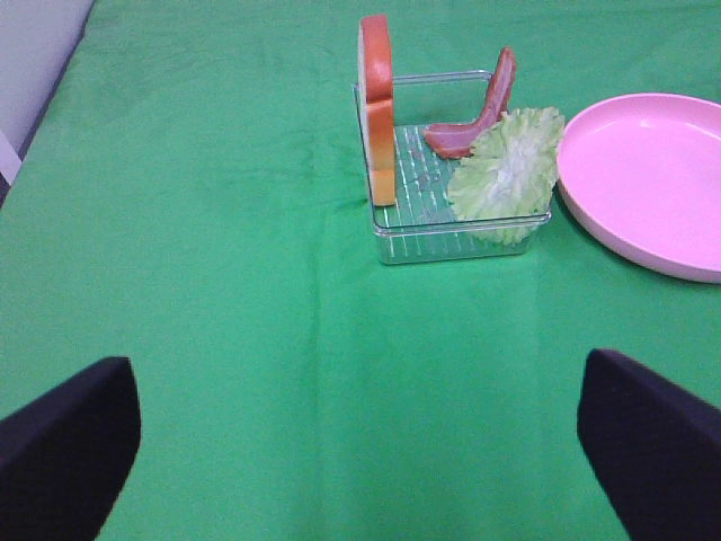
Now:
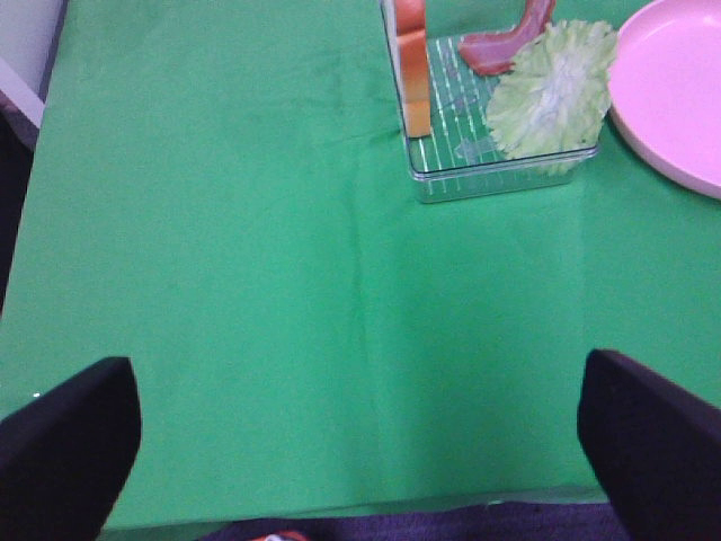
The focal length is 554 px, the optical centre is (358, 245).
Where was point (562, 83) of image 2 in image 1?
[516, 162]
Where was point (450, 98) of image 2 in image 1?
[414, 175]
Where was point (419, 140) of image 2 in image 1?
[384, 208]
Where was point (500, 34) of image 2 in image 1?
[462, 125]
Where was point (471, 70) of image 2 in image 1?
[434, 153]
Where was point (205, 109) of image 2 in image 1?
[180, 173]
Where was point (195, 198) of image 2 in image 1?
[158, 251]
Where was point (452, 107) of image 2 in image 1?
[416, 183]
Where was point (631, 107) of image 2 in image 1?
[580, 190]
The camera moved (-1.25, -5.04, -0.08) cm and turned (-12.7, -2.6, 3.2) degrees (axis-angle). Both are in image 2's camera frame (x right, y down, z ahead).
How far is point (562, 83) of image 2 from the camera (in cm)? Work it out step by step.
Same point in image 1: (516, 162)
Lens distortion: small
With the camera's turn undone = (516, 162) rotated by (12.7, 2.6, -3.2) degrees = (546, 17)
Disparity in y = 17 - 83 = -66 px
Pixels from centre = 17 - 245 = -228 px
Depth = (focal length · move down - pixels from centre · move ahead) / disparity = (554 · (-5.04) - (-228) · (-0.08)) / (-66) = (-2792.16 - 18.24) / (-66) = -2810.4 / (-66) = 42.6 cm
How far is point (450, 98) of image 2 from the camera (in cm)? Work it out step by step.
Same point in image 1: (414, 175)
Lens distortion: small
With the camera's turn undone = (414, 175) rotated by (12.7, 2.6, -3.2) degrees = (436, 40)
Disparity in y = 40 - 98 = -58 px
Pixels from centre = 40 - 245 = -205 px
Depth = (focal length · move down - pixels from centre · move ahead) / disparity = (554 · (-5.04) - (-205) · (-0.08)) / (-58) = (-2792.16 - 16.4) / (-58) = -2808.56 / (-58) = 48.4 cm
